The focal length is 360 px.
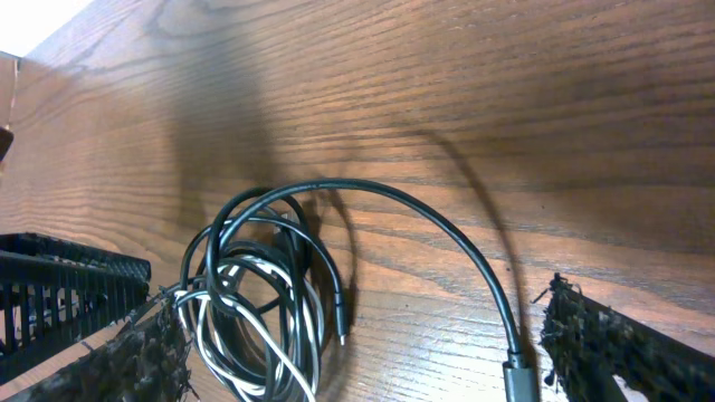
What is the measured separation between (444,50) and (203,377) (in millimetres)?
284

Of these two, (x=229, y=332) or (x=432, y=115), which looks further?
(x=229, y=332)

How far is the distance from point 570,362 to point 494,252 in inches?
3.74

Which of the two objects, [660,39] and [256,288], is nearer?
[660,39]

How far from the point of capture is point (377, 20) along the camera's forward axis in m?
0.222

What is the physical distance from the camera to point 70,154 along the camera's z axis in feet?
1.597

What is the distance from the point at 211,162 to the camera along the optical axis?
30.2cm

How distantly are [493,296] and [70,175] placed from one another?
1.791ft

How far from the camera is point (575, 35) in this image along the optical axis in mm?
159

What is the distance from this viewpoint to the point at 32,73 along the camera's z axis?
0.635 m

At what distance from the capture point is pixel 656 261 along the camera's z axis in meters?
0.135

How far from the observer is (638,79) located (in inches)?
5.70

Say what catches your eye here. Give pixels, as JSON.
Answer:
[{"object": "long black strand", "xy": [447, 228]}]

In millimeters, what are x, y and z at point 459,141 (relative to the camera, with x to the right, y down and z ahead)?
(54, -30, 184)

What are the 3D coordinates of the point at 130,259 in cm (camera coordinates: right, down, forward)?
(-15.3, 4.1, 24.6)

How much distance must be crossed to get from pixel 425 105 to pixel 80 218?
1.491 feet

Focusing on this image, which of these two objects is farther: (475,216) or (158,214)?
(158,214)

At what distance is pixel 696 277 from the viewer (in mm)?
128
